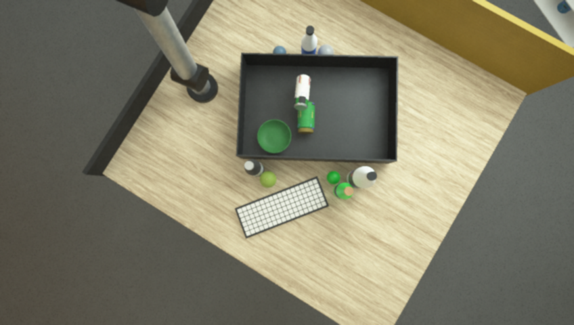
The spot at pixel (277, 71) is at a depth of 1.42 meters.
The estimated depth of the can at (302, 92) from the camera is 1.29 meters.
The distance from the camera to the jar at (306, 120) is 1.33 meters.
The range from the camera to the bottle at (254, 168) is 1.20 meters.
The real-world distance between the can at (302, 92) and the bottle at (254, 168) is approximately 0.35 meters.
